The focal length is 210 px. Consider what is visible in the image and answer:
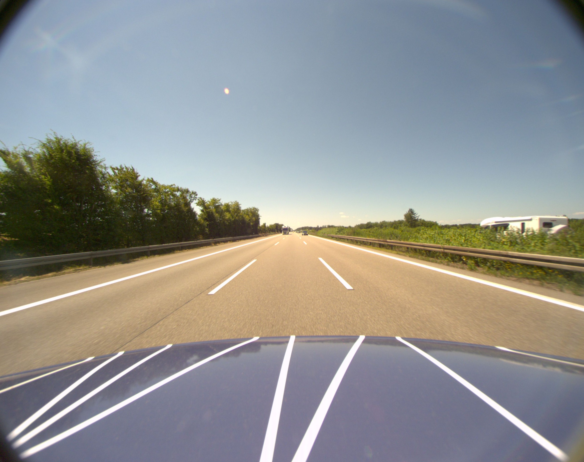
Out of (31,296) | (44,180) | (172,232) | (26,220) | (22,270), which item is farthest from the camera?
(172,232)

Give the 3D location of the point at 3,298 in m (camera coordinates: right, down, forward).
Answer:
(-8.20, 1.84, 5.79)

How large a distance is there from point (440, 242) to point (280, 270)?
28.4 ft

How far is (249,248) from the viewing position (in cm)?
2051

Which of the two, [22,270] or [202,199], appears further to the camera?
[202,199]

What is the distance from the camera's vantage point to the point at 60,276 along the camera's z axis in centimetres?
854

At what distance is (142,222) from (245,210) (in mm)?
34875

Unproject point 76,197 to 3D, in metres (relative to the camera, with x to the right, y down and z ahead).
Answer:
(-12.50, -2.06, 11.82)

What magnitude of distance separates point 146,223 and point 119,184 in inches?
139

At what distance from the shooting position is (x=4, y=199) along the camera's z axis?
933 centimetres

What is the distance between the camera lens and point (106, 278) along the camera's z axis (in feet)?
26.6

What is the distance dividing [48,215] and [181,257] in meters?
6.75

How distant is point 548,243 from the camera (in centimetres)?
666

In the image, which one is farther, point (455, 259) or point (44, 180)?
point (44, 180)

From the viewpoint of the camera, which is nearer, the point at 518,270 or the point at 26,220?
the point at 518,270

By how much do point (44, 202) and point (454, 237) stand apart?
20282 mm

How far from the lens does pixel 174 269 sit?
9563 mm

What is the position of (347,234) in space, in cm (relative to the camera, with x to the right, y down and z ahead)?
(697, 13, 2617)

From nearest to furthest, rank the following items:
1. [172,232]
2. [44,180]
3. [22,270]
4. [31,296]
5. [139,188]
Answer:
1. [31,296]
2. [22,270]
3. [44,180]
4. [139,188]
5. [172,232]

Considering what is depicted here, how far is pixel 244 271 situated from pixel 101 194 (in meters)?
12.0

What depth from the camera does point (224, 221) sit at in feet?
123

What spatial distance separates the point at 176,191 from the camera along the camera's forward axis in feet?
72.4

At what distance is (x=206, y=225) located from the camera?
29236 millimetres
